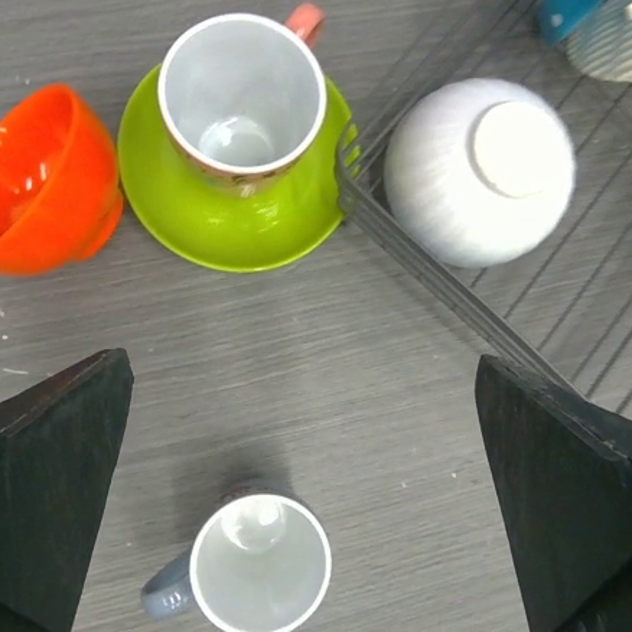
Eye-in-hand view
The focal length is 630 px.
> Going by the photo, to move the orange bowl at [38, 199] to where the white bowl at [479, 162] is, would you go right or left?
right
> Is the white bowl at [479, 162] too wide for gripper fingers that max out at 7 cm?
yes
